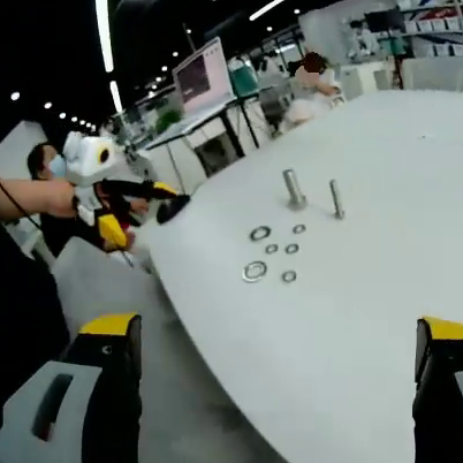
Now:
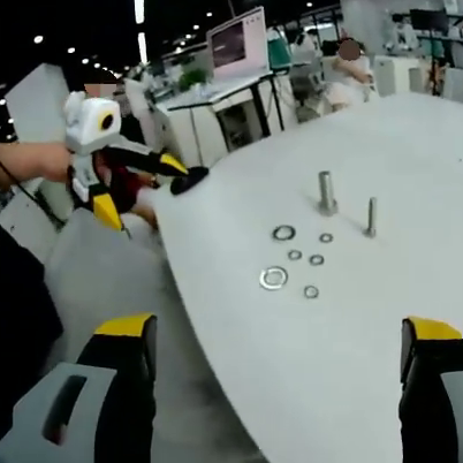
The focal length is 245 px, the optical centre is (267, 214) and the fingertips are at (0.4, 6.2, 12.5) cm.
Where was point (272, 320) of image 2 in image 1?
[256, 308]
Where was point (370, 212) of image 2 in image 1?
[334, 195]
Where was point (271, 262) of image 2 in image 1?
[251, 258]
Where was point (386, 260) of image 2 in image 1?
[357, 236]
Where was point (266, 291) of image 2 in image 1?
[248, 284]
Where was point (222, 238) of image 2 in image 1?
[207, 248]
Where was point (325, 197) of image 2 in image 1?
[294, 193]
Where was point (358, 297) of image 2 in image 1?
[334, 272]
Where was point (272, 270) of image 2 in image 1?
[252, 265]
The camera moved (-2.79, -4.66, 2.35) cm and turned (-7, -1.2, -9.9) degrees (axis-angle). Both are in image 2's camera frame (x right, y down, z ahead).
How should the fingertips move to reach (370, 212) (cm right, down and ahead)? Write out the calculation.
In image 1: (334, 195)
Lens distortion: small
With the camera's turn undone = (334, 195) rotated by (7, 1.2, 9.9) degrees = (345, 177)
Parallax in y = 177 − 212 = -35 px
Pixels from centre = 177 − 214 = -37 px
Depth = (focal length × move down − pixels from centre × move ahead) / parallax = (245 × (-4.66) − (-37) × 2.35) / (-35) = (-1141.7 − (-86.95)) / (-35) = -1054.75 / (-35) = 30.1 cm
Right of the camera ≈ 13.4 cm
Down from the camera ≈ -0.3 cm
From the fingertips = (right, down, depth) − fingertips = (13.4, -0.3, 30.1) − (0.4, 6.2, 12.5) = (13.0, -6.5, 17.6) cm
Would the fingertips close on that exact spot? no
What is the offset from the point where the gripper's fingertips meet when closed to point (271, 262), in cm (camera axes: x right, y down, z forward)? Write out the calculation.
In image 1: (251, 258)
Lens distortion: small
With the camera's turn undone = (251, 258) rotated by (7, 1.2, 9.9) degrees = (252, 225)
Parallax in y = 225 − 262 = -37 px
Pixels from centre = 225 − 214 = 11 px
Depth = (focal length × move down − pixels from centre × move ahead) / parallax = (245 × (-4.66) − 11 × 2.35) / (-37) = (-1141.7 − 25.85) / (-37) = -1167.55 / (-37) = 31.6 cm
Right of the camera = (x − centre x) × depth / focal length = (271 − 267) × 31.6 / 245 = 0.5 cm
Down from the camera = (y − centre y) × depth / focal length = (262 − 214) × 31.6 / 245 = 6.2 cm
From the fingertips = (right, down, depth) − fingertips = (0.5, 6.2, 31.6) − (0.4, 6.2, 12.5) = (0.1, 0.0, 19.1) cm
Would the fingertips close on that exact spot? no
